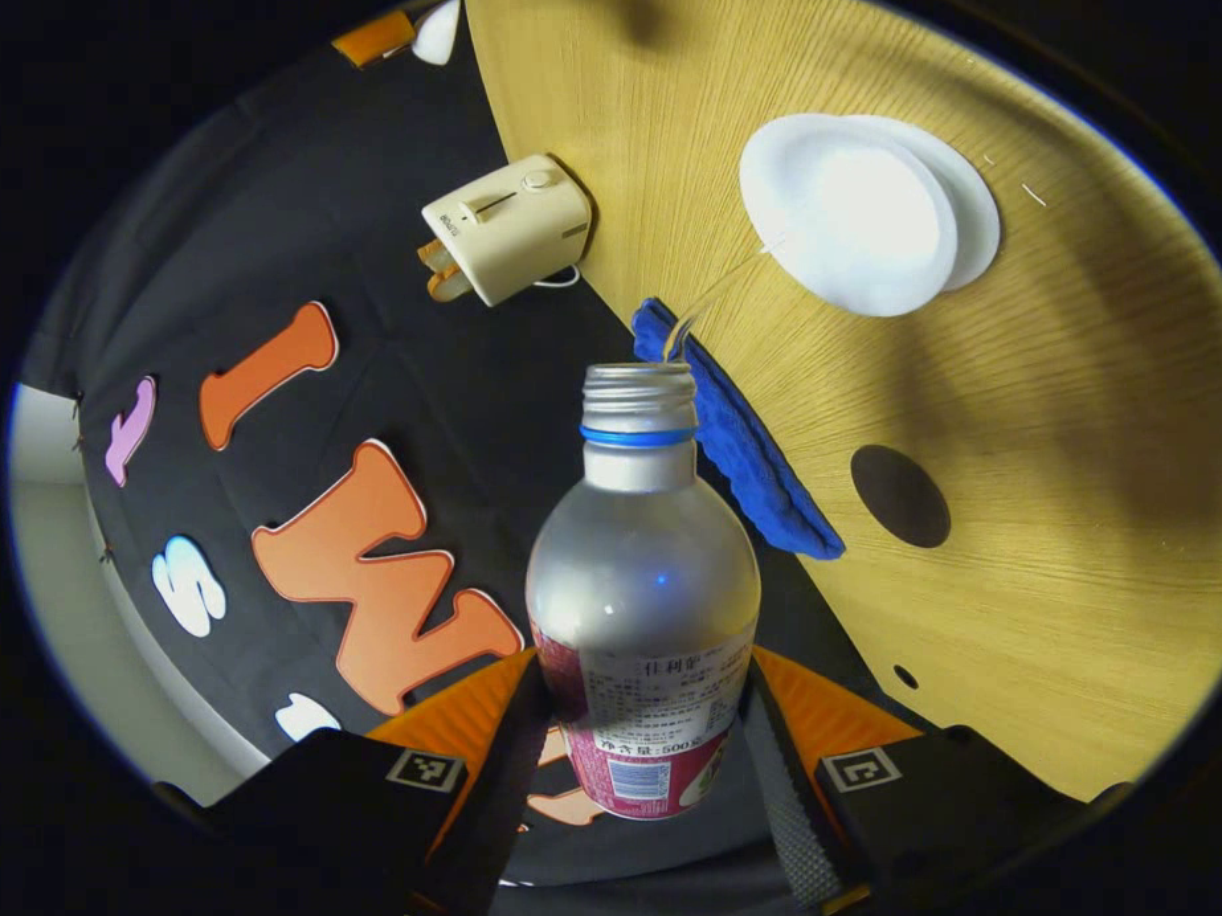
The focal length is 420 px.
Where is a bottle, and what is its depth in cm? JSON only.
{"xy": [645, 572], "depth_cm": 8.5}
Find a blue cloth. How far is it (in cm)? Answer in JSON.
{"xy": [775, 499], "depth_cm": 36.8}
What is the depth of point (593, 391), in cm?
8.9
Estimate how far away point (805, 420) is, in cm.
28.7
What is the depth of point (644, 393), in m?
0.085
